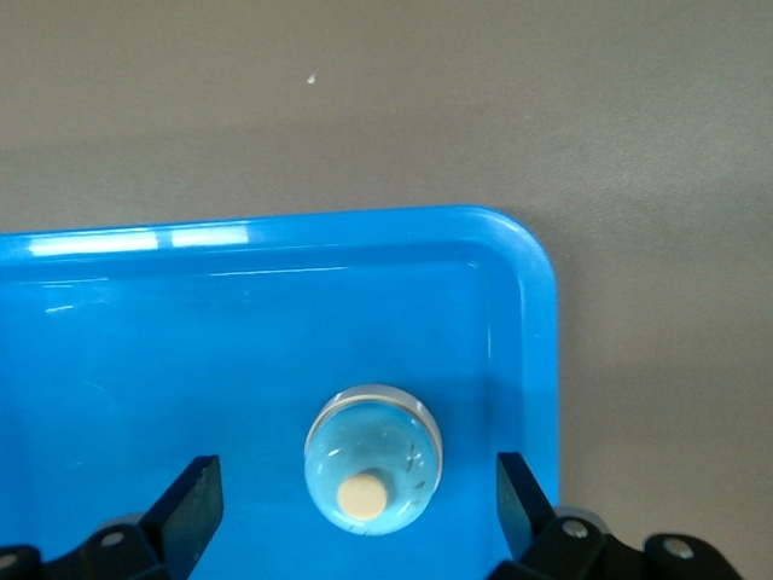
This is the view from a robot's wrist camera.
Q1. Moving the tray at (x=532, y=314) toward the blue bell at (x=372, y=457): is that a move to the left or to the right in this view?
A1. left

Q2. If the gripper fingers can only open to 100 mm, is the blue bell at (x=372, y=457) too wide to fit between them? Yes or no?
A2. No.

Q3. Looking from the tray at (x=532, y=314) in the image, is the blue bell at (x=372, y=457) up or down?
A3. down

